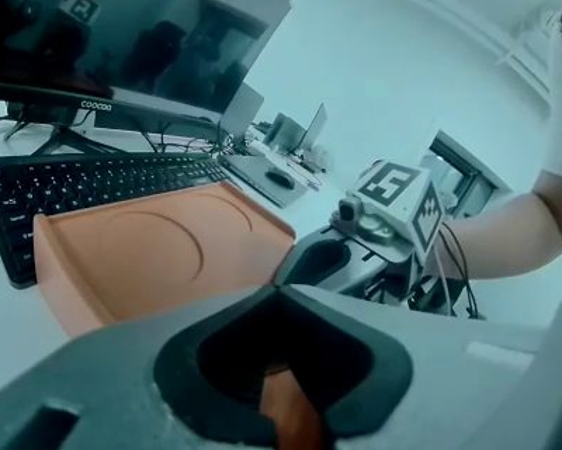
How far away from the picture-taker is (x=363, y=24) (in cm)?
159.3

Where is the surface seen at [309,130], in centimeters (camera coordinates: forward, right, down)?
(140.2, 21.1, -67.1)

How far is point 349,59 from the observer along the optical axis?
5.822 feet

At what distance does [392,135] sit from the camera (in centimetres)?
191.9

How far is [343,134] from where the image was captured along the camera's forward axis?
2047 mm

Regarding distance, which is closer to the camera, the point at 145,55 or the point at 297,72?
the point at 145,55

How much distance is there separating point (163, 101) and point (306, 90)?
2.183 meters

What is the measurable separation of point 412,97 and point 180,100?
92.97 inches

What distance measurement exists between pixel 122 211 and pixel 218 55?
12.96 inches

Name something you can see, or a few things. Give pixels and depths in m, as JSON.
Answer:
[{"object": "black keyboard", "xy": [94, 187], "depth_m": 0.198}, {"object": "orange tray", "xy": [149, 241], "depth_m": 0.154}]

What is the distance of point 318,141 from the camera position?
213.7 cm

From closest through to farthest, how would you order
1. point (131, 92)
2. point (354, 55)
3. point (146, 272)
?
point (146, 272), point (131, 92), point (354, 55)

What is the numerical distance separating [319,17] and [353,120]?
130.2 cm

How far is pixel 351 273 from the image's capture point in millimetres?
183

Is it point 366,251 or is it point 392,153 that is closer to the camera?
point 366,251

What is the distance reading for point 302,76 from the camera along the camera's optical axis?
6.426 ft

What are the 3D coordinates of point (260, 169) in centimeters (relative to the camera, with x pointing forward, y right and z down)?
(73.2, -7.3, -19.6)

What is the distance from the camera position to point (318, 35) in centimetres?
176.0
